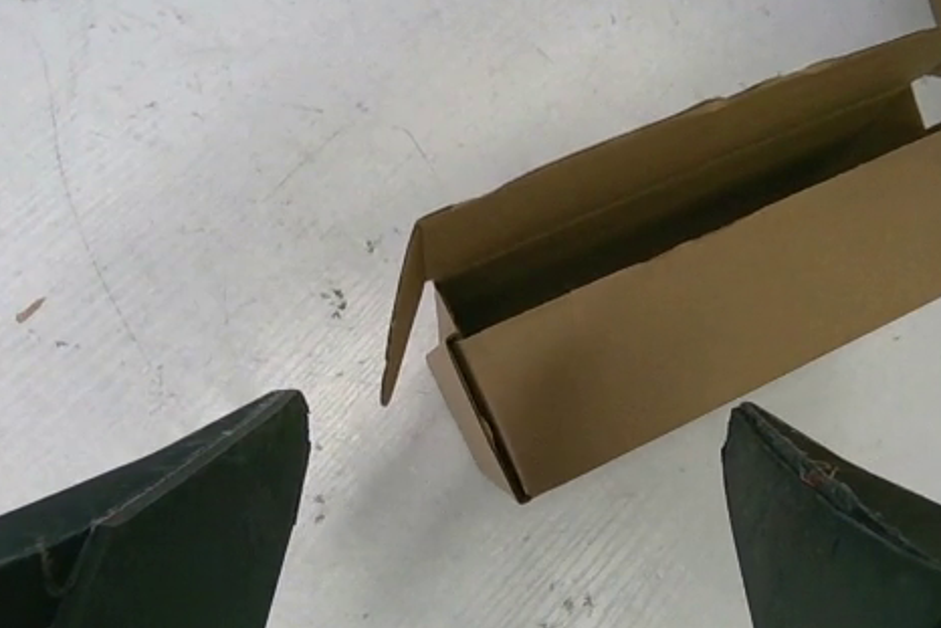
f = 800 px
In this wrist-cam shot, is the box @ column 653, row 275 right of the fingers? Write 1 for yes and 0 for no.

1

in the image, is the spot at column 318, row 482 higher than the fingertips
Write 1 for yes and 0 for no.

0.

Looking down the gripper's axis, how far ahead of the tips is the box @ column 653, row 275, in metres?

Around 0.075 metres forward.

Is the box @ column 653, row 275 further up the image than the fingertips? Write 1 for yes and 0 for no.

1.

